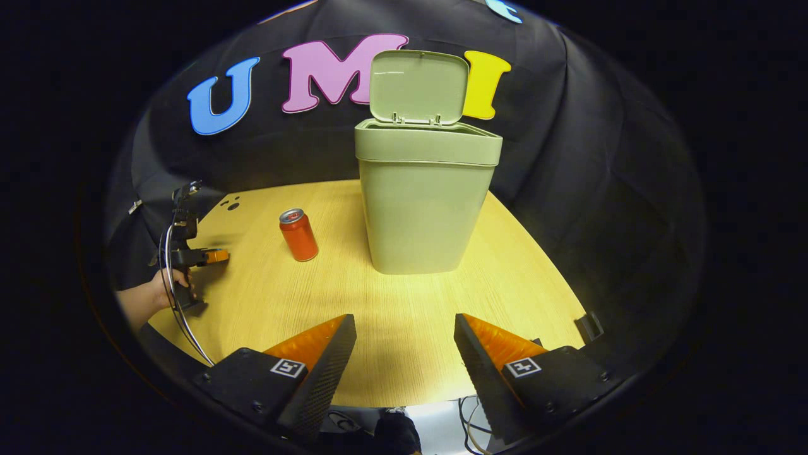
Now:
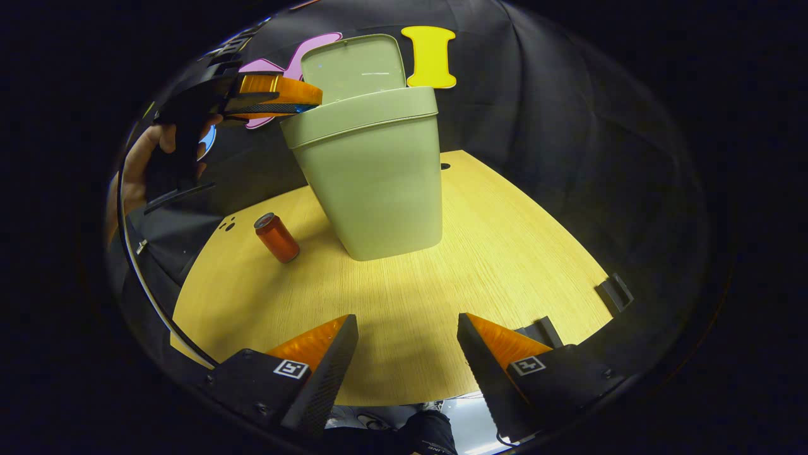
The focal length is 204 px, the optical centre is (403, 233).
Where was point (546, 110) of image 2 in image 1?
[565, 159]
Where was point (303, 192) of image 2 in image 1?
[320, 187]
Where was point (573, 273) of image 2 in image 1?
[560, 308]
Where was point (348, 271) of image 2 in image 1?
[371, 282]
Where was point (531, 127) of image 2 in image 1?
[546, 171]
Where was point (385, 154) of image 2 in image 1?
[449, 191]
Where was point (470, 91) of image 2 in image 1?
[504, 126]
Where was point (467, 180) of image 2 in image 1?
[482, 212]
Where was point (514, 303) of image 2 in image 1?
[513, 326]
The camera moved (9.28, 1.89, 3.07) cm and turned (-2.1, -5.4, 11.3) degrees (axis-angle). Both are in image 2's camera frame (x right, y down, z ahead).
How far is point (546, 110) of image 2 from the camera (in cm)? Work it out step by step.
In image 1: (565, 159)
Lens distortion: too large to triangulate
Depth ~ 42.0 cm
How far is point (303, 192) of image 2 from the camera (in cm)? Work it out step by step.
In image 1: (320, 187)
Lens distortion: too large to triangulate
Depth ~ 65.4 cm
